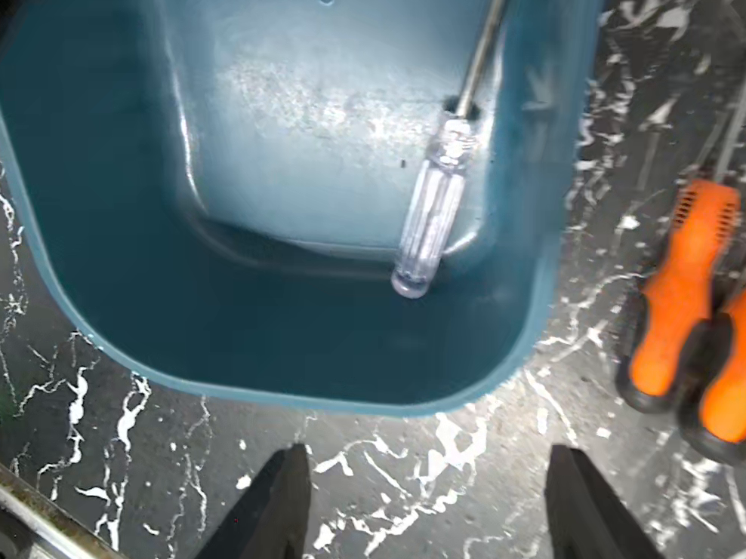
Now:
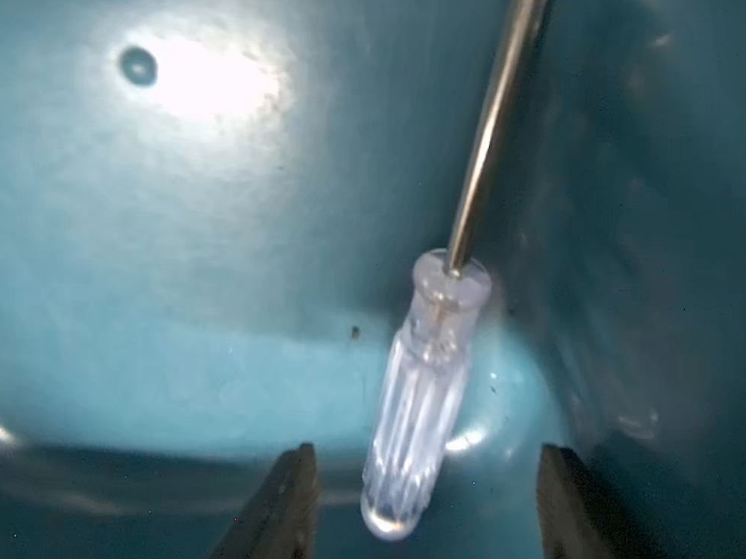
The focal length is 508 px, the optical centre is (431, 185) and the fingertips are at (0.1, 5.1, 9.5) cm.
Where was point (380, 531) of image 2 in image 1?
[402, 289]
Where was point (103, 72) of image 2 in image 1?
out of view
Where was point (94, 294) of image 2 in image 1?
[277, 121]
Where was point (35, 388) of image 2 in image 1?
[226, 180]
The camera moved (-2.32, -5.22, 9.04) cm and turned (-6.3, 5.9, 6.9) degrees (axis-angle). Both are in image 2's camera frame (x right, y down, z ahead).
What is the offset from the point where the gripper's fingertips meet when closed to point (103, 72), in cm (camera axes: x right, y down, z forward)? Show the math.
Match in image 1: out of view, so can't triangulate
Depth by eye ≈ 8.7 cm
Right of the camera = (x - centre x) · depth / focal length = (103 - 431) · 8.7 / 508 = -5.6 cm
Down from the camera = (y - centre y) · depth / focal length = (72 - 185) · 8.7 / 508 = -1.9 cm
Offset = (right, down, depth) - fingertips = (-5.6, -1.9, 8.7) - (0.1, 5.1, 9.5) = (-5.7, -7.0, -0.8) cm
Between the fingers? no
